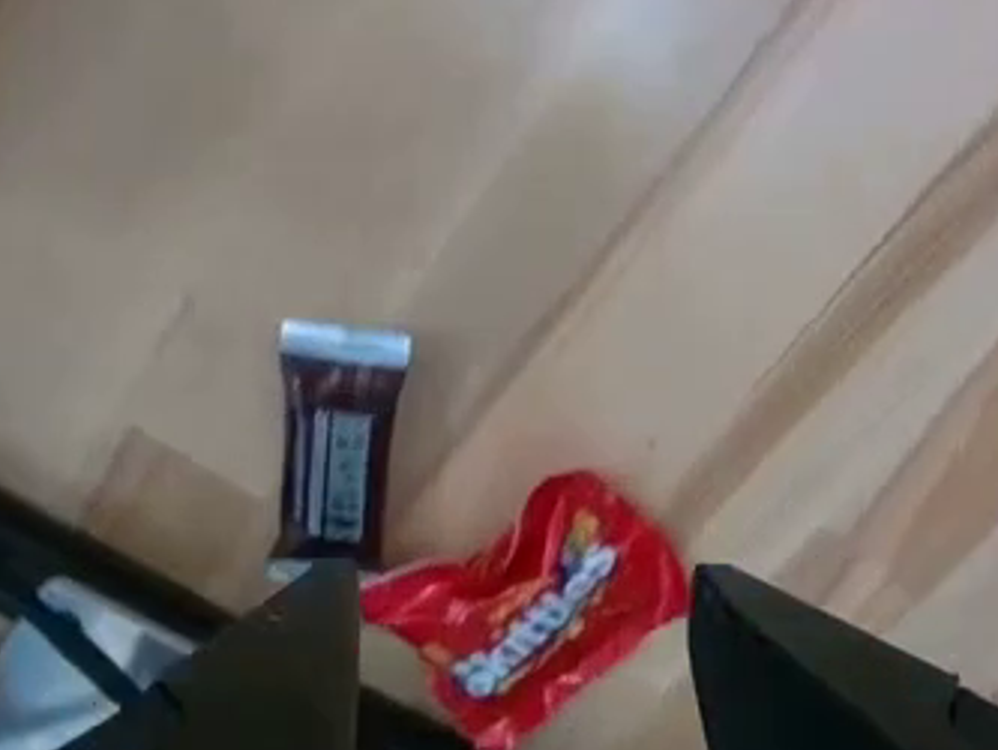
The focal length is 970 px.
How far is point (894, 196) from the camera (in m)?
0.234
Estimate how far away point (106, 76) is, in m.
0.214
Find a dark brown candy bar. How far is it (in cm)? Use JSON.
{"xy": [343, 364], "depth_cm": 23.4}
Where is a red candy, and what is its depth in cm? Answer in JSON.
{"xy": [522, 619], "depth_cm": 25.4}
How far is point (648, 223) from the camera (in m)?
0.234
